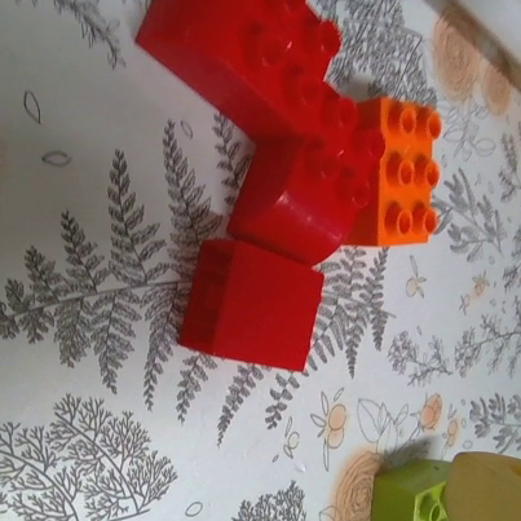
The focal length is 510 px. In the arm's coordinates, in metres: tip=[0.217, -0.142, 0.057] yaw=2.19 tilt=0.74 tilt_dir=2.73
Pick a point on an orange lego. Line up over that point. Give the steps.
Orange lego: pixel (397, 170)
Where the gripper would land: (88, 416)
Gap right in the image ≈ 0.098 m
Gap up in the image ≈ 0.067 m
Image right, in the arm's axes = (cos(yaw), sin(yaw)) = (cos(2.19), sin(2.19)) = (-0.580, 0.814)
Image up, in the arm's axes = (-sin(yaw), cos(yaw)) = (-0.814, -0.580)
Move = gap right * image right + gap up * image up = 0.098 * (-0.580, 0.814) + 0.067 * (-0.814, -0.580) = (-0.111, 0.041) m
Goal = tip + move = (0.217, -0.142) + (-0.111, 0.041) = (0.106, -0.101) m
Distance to move = sqrt((-0.111)^2 + 0.041^2) = 0.118 m
Already lined up (within 0.02 m)? 0.118 >= 0.02, so no
